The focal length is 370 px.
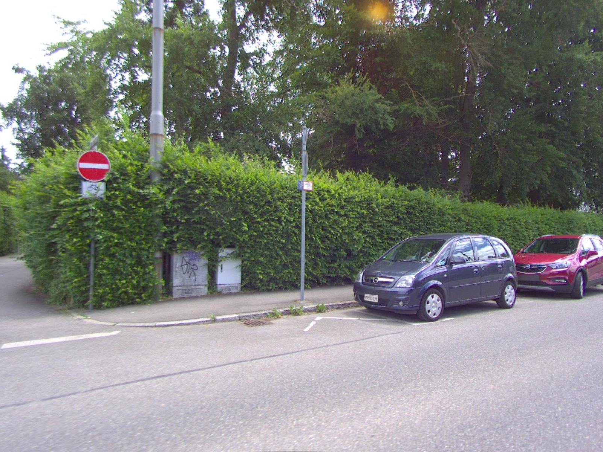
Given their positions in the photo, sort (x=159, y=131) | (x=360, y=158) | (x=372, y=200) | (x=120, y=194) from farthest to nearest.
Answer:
(x=360, y=158) > (x=372, y=200) > (x=159, y=131) > (x=120, y=194)

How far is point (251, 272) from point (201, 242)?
144cm

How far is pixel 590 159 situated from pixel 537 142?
8594mm

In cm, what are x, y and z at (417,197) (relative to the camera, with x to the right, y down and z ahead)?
(378, -90, 1223)

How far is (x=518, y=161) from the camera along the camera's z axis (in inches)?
719

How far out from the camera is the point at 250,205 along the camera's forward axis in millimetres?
8898

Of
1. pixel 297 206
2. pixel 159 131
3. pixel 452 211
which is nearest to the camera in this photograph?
pixel 159 131

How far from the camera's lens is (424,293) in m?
6.82

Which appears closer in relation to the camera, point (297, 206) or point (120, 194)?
point (120, 194)

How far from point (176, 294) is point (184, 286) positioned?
0.23m

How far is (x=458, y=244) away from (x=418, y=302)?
2078 millimetres

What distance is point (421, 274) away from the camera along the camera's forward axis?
22.3 feet

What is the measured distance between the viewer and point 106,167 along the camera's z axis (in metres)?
7.46

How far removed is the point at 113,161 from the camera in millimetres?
7611

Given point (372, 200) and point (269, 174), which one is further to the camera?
point (372, 200)

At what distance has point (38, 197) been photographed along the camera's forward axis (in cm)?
783

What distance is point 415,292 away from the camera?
6.73 m

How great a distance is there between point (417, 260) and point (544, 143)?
52.4ft

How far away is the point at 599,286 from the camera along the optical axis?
1132cm

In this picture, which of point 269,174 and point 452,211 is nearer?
point 269,174

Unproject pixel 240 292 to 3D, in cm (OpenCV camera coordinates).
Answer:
(-146, 150, 874)

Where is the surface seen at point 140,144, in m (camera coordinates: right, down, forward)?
(-3.59, -1.73, 8.16)

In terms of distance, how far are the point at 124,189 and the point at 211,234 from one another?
2084 mm
